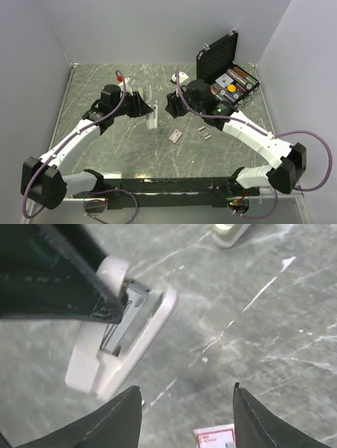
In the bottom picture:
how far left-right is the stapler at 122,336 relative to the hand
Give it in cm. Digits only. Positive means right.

-4.6

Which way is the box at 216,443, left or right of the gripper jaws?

right

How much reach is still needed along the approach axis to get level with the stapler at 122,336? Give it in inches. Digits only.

2.6

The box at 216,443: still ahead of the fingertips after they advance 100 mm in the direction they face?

no

